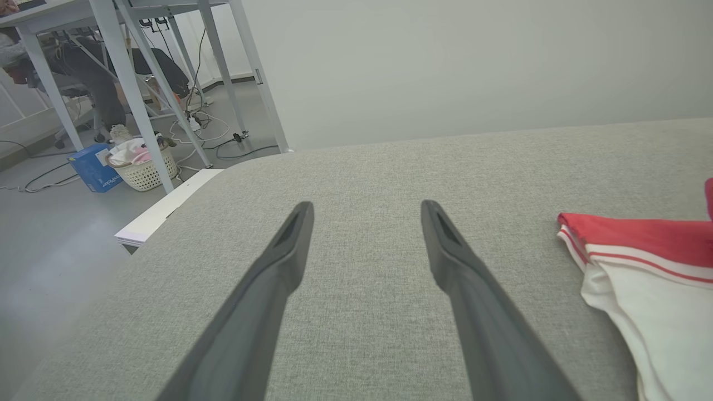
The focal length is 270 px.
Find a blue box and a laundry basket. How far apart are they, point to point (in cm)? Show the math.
Blue box: pixel (100, 176), depth ≈ 132.6 cm
Laundry basket: pixel (140, 174), depth ≈ 120.9 cm
Gap in the image plane ≈ 31.2 cm
Depth gap = 132.6 − 120.9 = 11.7 cm
Distance = √(gap in the image plane² + depth gap²) = √(31.2² + 11.7²) = 33.3 cm
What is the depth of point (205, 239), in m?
0.31
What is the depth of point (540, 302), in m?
0.18
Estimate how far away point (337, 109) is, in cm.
66.1
